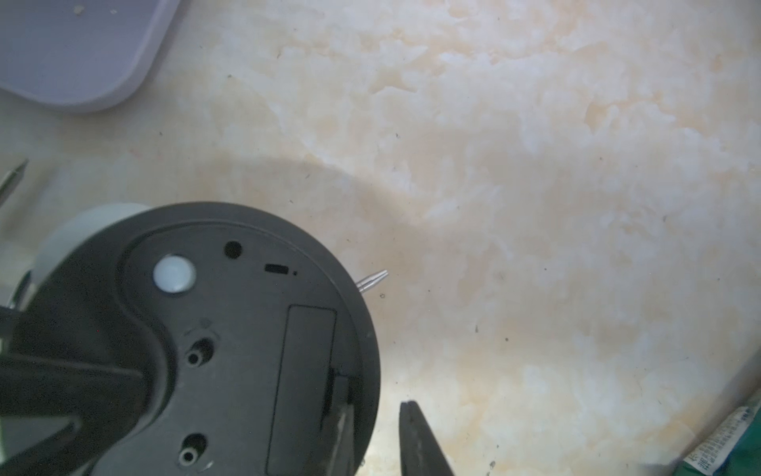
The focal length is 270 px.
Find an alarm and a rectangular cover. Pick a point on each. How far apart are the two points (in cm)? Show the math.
Alarm: at (231, 349), depth ≈ 8.8 cm
Rectangular cover: at (304, 391), depth ≈ 9.0 cm
Difference in the image plane ≈ 2.7 cm
Depth difference = 9.0 − 8.8 = 0.2 cm
Distance = √(difference in the image plane² + depth difference²) = √(2.7² + 0.2²) = 2.7 cm
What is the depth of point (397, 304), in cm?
15.3
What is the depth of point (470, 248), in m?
0.161
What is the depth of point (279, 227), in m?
0.093
